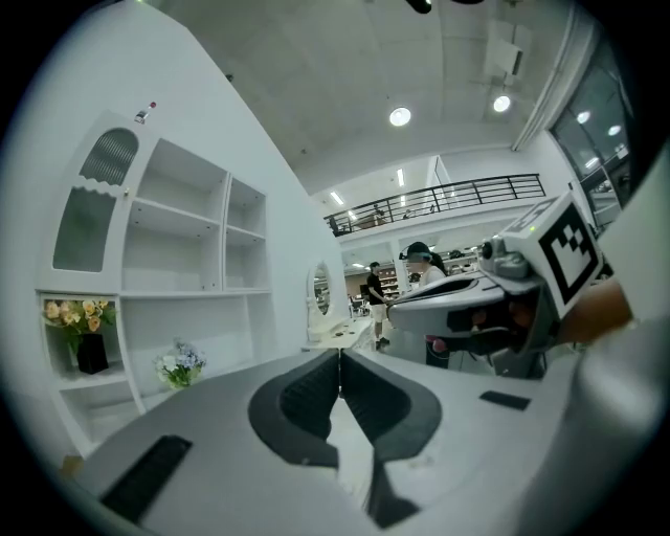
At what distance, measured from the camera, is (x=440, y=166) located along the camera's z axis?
4.15m

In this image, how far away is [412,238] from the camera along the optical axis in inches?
159.25

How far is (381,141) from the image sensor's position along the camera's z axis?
393.5 centimetres

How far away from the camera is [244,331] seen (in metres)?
0.89

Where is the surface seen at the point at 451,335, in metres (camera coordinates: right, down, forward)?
(0.084, 0.049, 0.096)

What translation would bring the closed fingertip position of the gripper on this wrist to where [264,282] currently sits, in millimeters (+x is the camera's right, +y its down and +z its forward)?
(-432, 26, 763)

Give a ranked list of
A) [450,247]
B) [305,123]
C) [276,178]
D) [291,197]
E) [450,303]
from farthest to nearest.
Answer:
1. [450,247]
2. [305,123]
3. [291,197]
4. [276,178]
5. [450,303]

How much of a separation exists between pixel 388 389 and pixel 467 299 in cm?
8.2

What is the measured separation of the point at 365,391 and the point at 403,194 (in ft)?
17.17

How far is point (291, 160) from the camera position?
15.198 ft

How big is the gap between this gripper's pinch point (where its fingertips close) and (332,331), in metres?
1.64

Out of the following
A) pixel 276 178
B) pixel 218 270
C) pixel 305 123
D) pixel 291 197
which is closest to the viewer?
pixel 218 270

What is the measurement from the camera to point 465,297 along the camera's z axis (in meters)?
0.10

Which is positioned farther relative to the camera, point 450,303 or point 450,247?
point 450,247

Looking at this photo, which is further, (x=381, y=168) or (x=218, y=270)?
(x=381, y=168)

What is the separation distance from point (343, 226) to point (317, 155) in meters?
2.58

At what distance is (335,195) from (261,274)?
18.546 feet

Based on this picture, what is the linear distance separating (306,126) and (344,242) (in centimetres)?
363.3

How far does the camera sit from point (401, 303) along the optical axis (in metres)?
0.14

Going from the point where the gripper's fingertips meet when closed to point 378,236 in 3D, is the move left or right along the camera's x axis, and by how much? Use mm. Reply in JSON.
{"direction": "right", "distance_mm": 1159}

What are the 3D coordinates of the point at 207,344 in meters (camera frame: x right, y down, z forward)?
(-0.689, 0.408, 0.654)

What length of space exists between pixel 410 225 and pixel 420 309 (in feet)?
14.52

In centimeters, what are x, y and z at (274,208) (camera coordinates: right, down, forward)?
(-57.4, -55.5, 135.1)

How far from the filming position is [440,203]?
390.4 cm

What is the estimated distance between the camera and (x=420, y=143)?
3.72m

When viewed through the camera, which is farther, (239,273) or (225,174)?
(239,273)

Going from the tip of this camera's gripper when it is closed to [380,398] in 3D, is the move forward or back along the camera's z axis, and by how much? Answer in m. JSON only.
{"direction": "back", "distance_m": 0.045}
